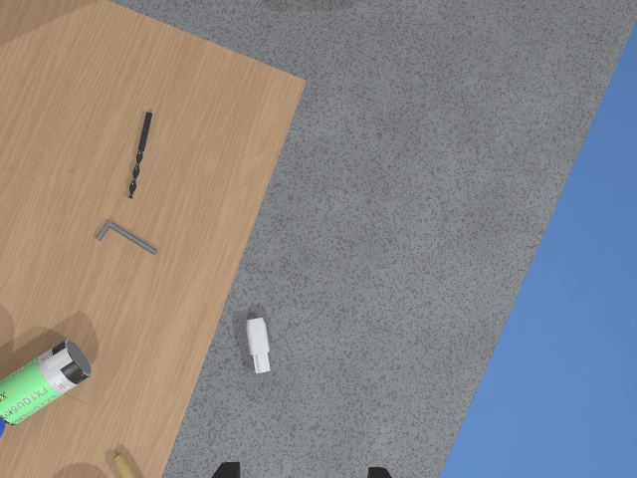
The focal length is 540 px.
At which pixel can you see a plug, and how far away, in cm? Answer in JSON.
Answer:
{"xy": [258, 344], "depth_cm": 42.6}

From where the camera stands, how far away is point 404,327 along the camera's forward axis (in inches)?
18.17

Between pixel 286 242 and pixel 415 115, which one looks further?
pixel 415 115

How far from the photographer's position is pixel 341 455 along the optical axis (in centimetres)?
44.3

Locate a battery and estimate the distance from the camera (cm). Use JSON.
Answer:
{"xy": [42, 381], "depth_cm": 38.0}

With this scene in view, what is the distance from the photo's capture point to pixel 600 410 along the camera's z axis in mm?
1428

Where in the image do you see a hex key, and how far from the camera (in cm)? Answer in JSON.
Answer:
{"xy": [125, 235], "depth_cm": 42.6}

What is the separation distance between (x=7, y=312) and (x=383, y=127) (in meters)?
0.340

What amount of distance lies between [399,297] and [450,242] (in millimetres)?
68

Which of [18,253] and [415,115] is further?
[415,115]

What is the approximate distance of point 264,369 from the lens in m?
0.427

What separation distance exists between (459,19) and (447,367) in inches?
12.47

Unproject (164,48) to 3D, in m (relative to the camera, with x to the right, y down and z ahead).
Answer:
(-0.129, -0.159, 0.449)

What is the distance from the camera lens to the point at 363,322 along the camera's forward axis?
45.6cm

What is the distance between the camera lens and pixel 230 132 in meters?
0.452

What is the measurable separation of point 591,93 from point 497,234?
0.560ft

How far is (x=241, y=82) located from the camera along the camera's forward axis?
1.499ft

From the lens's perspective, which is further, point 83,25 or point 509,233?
point 509,233

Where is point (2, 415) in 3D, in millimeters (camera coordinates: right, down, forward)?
(-221, 124, 375)

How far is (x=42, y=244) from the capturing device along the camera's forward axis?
16.51 inches
